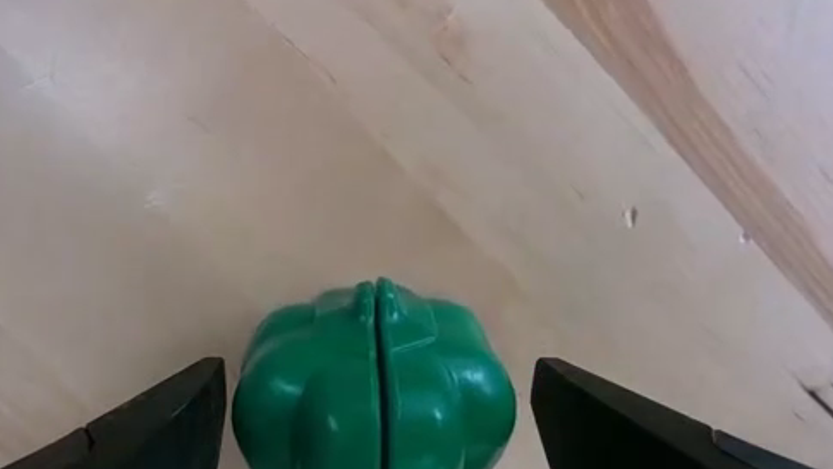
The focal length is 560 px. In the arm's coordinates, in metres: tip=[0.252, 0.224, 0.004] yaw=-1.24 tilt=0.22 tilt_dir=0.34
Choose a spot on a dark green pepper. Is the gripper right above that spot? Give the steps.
Dark green pepper: pixel (373, 426)
Where the gripper would land: (391, 386)
Gap right in the picture ≈ -0.005 m
Gap up in the picture ≈ 0.001 m
Picture right, in the arm's axes = (cos(yaw), sin(yaw)) = (cos(-1.24), sin(-1.24)) = (0.325, -0.946)
Picture up, in the arm's axes = (-sin(yaw), cos(yaw)) = (0.946, 0.325)
Move = gap right × picture right + gap up × picture up = -0.005 × (0.325, -0.946) + 0.001 × (0.946, 0.325) = (-0.001, 0.005) m
Target = tip + move = (0.252, 0.224) + (-0.001, 0.005) = (0.251, 0.229) m
Distance to move = √((-0.001)² + 0.005²) = 0.005 m
Lined up (within 0.02 m)? 0.005 < 0.02, so yes
